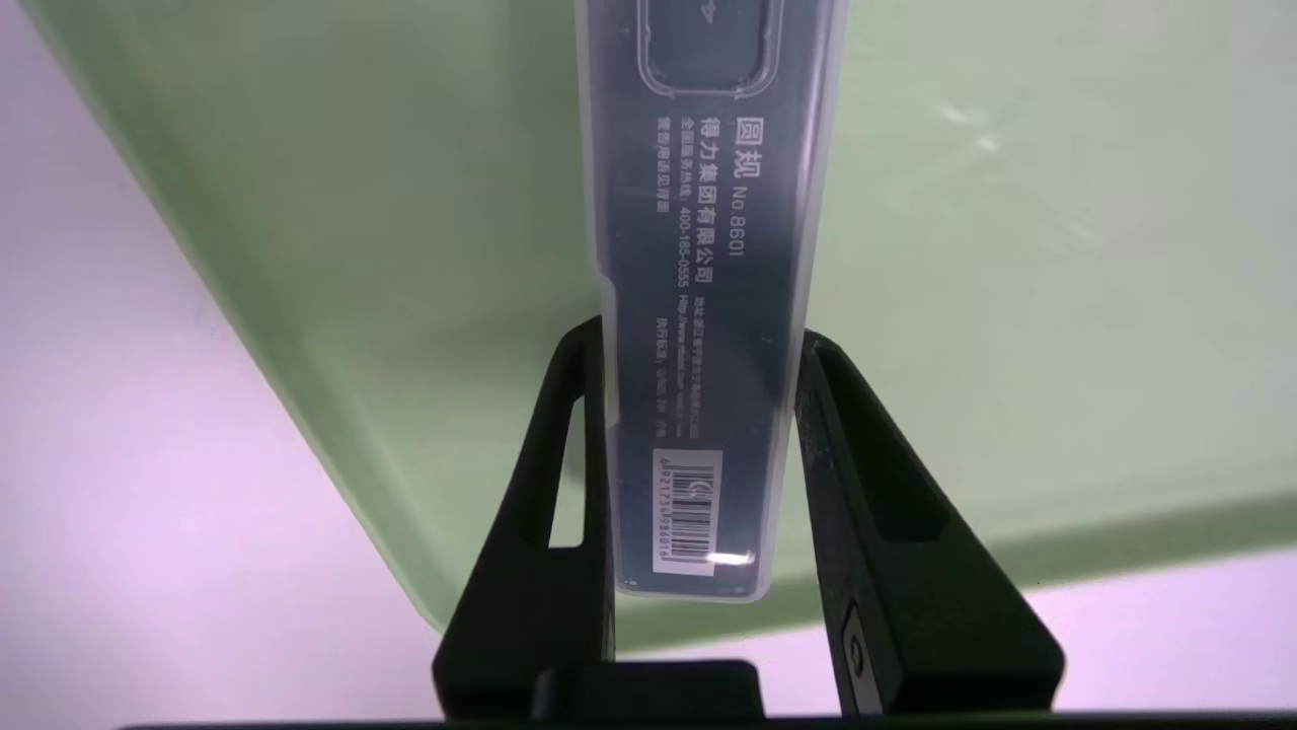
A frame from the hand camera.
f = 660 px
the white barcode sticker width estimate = 1.5 centimetres.
